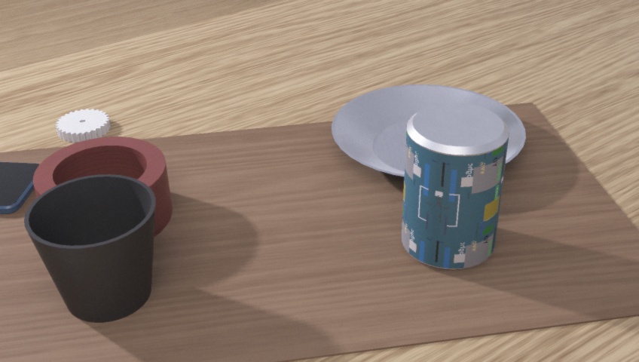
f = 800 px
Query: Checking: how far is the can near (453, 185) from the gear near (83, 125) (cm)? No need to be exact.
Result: 41
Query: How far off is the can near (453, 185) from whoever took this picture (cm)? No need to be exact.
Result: 56
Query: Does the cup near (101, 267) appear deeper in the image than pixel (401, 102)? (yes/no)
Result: no
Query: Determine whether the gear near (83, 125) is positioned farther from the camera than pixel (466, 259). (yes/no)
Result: yes
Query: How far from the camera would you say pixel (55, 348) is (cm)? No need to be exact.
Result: 55
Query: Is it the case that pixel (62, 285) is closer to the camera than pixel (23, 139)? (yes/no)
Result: yes
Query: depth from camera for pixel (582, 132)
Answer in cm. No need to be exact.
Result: 79
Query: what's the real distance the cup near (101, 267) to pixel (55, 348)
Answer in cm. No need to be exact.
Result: 7
